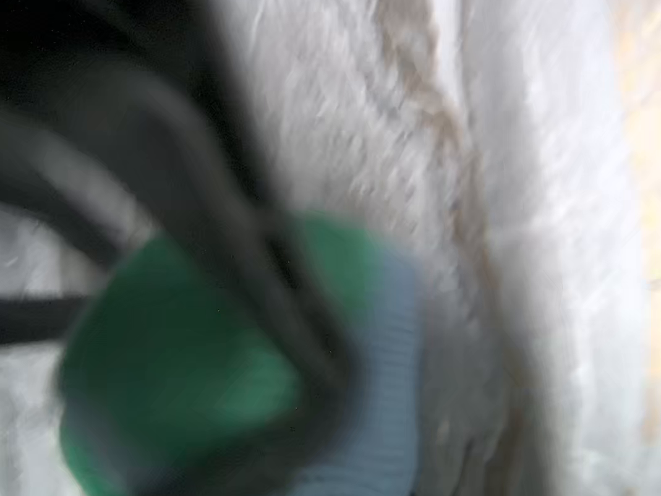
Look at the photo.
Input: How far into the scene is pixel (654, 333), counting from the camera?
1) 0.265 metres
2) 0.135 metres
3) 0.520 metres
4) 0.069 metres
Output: 4
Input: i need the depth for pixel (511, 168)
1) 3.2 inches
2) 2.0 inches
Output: 1
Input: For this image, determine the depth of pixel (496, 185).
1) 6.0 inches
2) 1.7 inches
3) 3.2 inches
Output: 3
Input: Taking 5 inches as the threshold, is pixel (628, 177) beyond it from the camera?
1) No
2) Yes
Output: 1
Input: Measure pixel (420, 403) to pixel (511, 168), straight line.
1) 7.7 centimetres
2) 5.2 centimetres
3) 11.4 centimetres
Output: 2
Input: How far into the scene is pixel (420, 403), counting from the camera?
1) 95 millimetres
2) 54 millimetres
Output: 1
